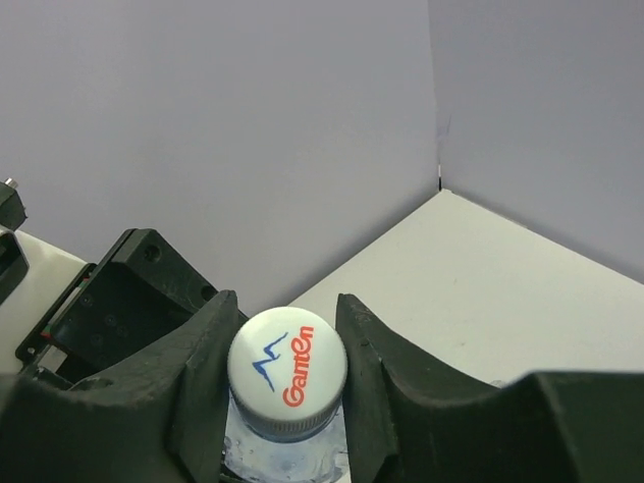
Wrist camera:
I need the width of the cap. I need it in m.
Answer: About 0.029 meters.
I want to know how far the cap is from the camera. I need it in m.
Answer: About 0.109 meters.
